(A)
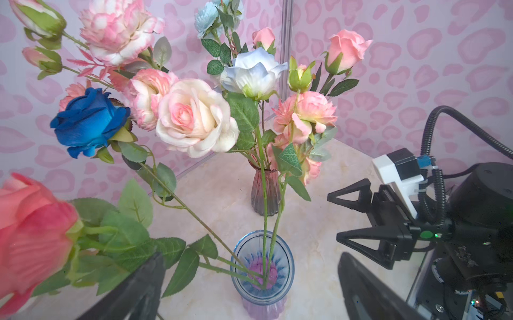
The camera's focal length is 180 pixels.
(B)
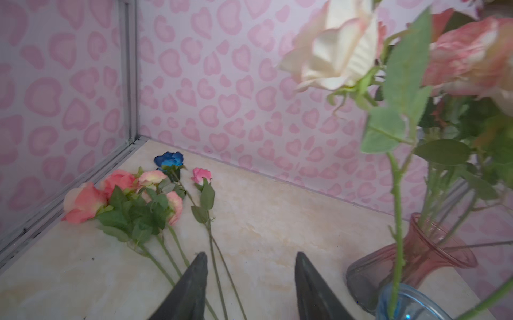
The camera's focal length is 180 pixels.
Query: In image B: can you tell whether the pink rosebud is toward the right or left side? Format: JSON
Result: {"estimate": "left"}
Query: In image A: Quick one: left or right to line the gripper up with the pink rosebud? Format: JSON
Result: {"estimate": "right"}
